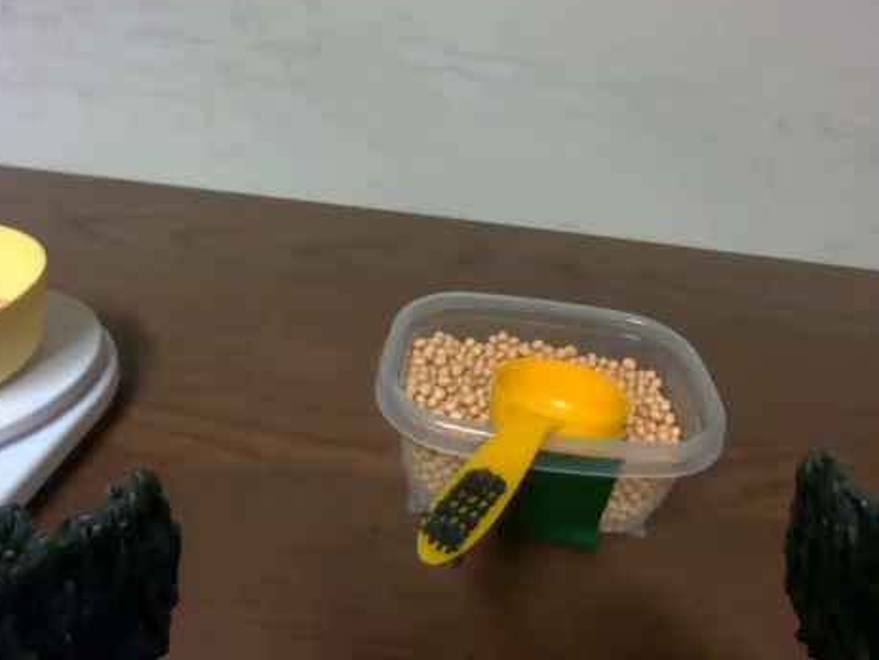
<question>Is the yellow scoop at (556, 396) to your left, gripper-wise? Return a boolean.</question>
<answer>false</answer>
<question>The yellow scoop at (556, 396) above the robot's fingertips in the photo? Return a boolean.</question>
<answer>true</answer>
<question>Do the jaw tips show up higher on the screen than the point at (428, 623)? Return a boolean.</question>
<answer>true</answer>
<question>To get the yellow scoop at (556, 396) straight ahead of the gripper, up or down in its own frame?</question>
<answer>down</answer>
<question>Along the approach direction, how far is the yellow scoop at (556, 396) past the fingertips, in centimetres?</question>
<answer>about 19.6 centimeters</answer>
